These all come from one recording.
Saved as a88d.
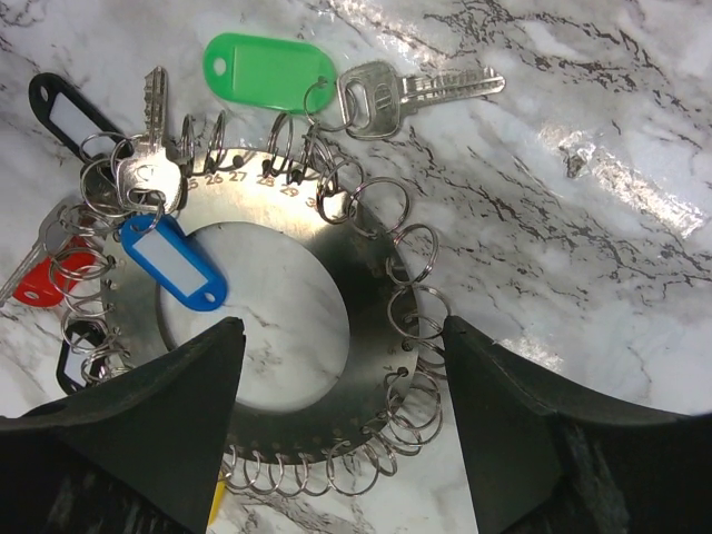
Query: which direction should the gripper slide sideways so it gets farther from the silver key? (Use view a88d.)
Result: right
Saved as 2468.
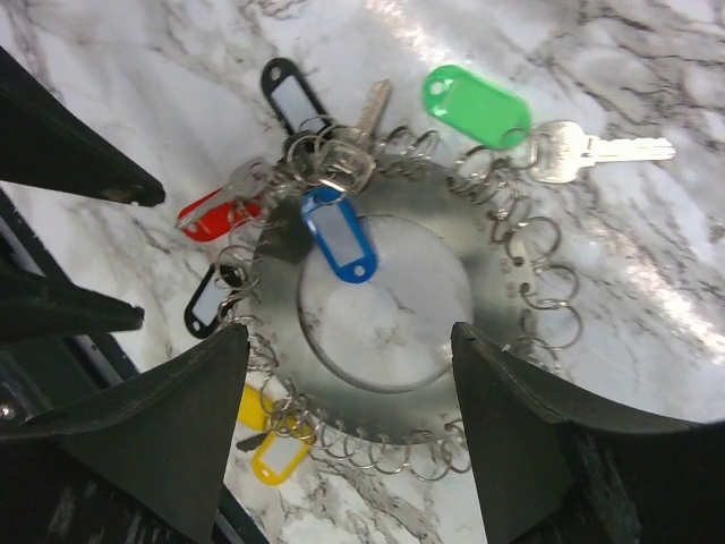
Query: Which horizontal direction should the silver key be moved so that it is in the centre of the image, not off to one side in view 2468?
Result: left
